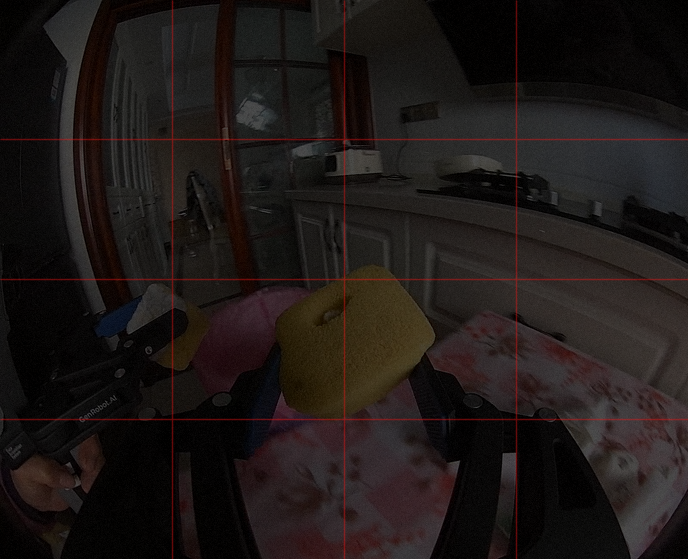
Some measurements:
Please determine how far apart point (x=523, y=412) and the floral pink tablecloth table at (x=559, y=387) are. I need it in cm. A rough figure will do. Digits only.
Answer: 8
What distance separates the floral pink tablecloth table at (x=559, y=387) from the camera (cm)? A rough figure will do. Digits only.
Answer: 26
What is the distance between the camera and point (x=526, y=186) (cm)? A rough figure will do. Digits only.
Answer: 51
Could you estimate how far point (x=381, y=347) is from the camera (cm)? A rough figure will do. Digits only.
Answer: 10
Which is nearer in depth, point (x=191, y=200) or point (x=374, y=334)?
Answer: point (x=374, y=334)
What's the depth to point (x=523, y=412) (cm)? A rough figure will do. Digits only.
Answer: 25
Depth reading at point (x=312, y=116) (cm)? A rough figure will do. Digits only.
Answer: 129
